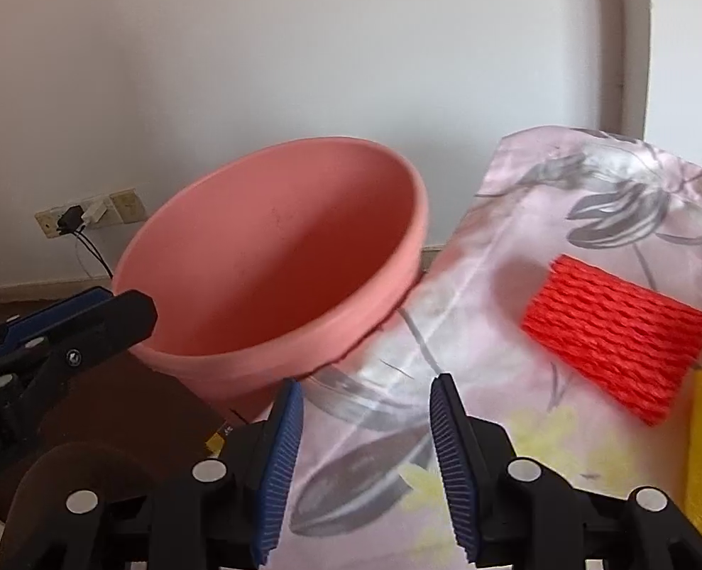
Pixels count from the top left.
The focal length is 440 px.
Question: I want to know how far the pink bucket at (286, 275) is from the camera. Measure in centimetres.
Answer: 42.2 centimetres

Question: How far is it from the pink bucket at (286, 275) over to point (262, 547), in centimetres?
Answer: 36.0 centimetres

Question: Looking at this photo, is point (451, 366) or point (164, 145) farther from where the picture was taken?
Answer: point (164, 145)

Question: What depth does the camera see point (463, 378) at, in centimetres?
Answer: 20.4 centimetres

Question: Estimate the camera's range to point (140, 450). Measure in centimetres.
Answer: 83.4 centimetres

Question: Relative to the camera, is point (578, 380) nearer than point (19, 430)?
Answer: no

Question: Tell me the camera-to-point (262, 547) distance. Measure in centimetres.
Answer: 7.0 centimetres

